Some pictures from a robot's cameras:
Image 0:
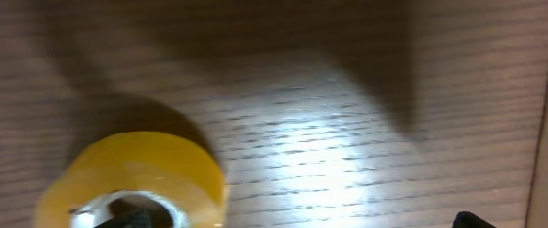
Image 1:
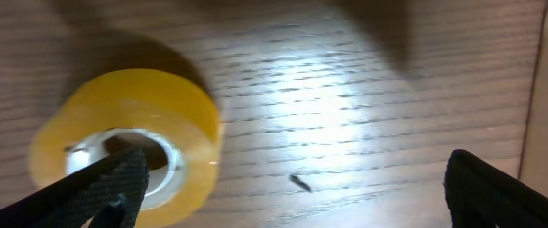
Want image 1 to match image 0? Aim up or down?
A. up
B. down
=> A
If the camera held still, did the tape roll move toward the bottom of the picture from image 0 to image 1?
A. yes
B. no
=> B
